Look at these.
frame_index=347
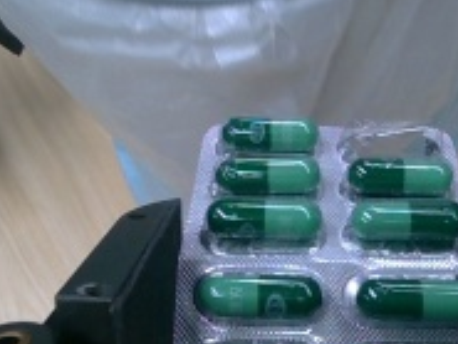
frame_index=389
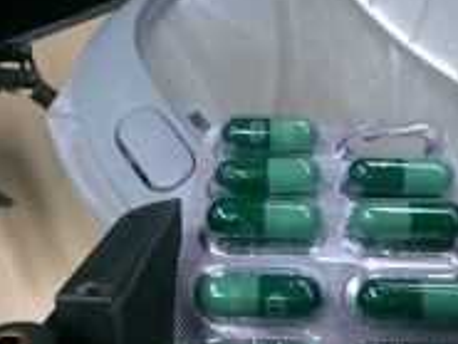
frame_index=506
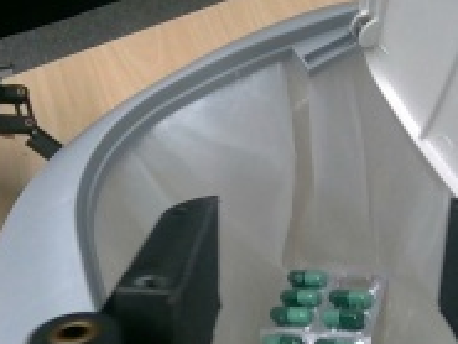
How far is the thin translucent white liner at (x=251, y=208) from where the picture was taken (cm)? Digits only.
23.9
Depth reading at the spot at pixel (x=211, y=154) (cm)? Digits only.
21.6
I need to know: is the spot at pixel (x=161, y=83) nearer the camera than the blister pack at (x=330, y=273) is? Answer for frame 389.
no
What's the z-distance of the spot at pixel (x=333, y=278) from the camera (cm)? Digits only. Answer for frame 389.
8.3
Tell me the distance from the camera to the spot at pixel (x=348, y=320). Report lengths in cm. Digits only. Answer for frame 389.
8.0
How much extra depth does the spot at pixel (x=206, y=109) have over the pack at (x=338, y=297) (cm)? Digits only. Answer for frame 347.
8.9
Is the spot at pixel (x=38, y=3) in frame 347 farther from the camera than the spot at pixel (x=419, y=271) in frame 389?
yes
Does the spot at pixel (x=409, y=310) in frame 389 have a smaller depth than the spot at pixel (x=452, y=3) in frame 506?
yes
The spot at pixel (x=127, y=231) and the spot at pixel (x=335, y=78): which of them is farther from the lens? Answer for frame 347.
spot at pixel (x=335, y=78)
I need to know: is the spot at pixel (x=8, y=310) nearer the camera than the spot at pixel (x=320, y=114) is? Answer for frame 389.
no
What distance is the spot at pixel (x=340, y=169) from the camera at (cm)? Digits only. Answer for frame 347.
9.6
